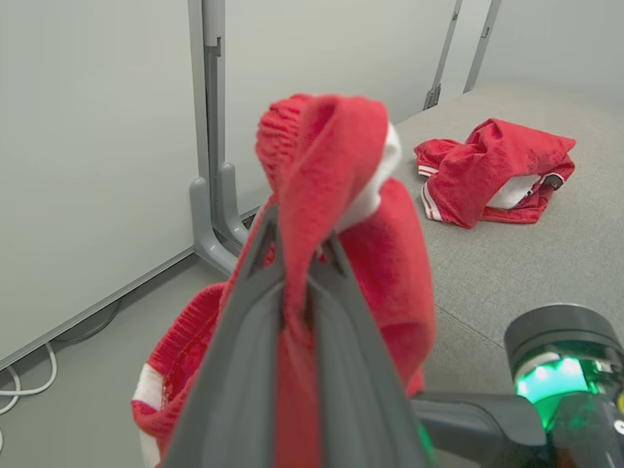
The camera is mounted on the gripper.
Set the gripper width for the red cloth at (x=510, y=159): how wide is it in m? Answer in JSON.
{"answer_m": 0.131}
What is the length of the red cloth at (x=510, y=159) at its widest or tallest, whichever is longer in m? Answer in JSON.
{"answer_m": 0.195}
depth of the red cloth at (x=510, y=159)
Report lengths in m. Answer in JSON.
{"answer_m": 0.442}
